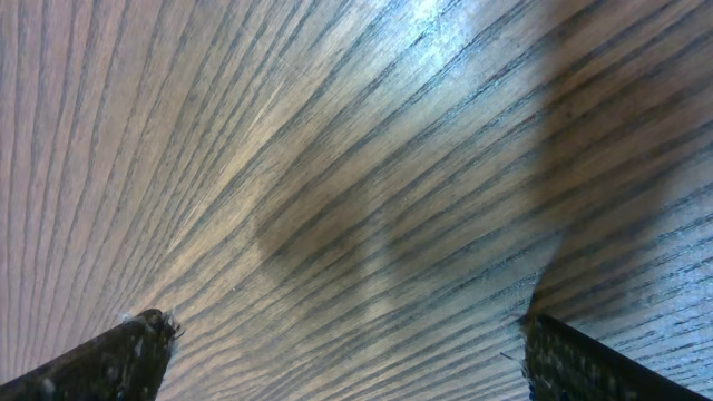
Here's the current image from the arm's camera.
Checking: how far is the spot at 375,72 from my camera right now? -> about 0.089 metres
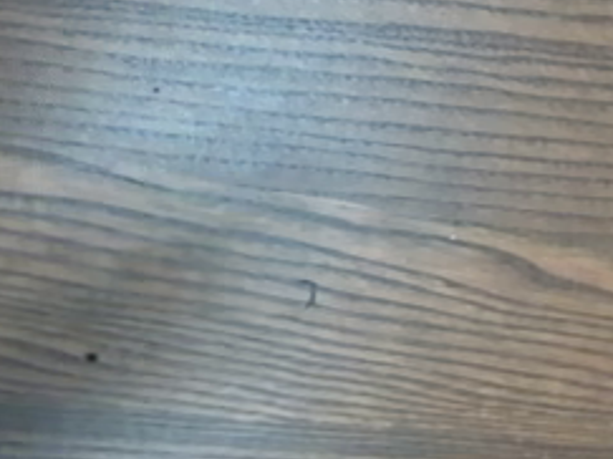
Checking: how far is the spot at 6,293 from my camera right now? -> about 0.241 metres
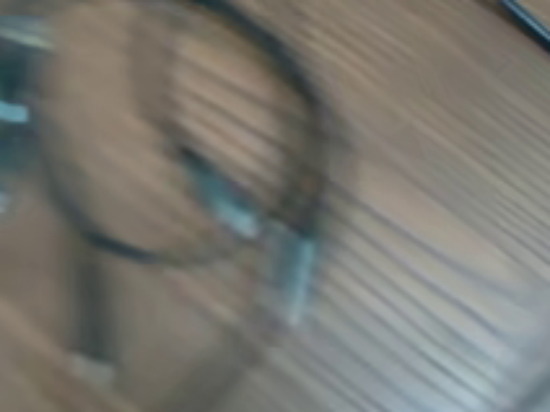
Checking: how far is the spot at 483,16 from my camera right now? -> about 0.334 metres
